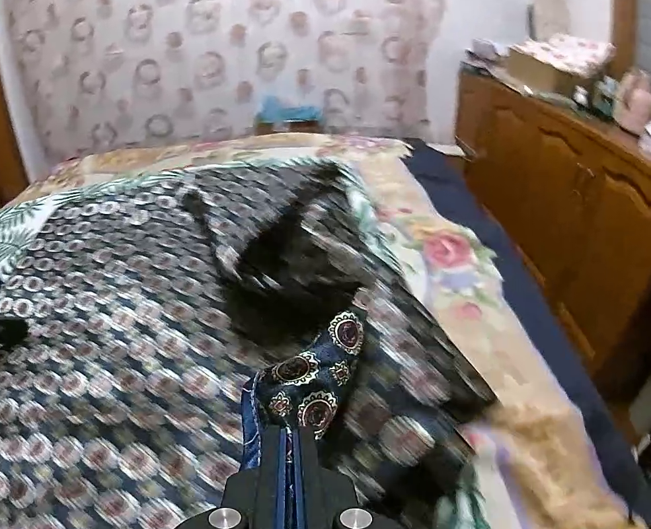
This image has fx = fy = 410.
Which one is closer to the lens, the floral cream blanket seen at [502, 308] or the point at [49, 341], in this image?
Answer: The point at [49, 341] is closer to the camera.
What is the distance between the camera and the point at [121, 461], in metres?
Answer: 0.154m from the camera.
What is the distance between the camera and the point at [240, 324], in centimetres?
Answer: It's 23.0cm away.
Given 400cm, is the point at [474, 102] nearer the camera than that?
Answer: Yes.
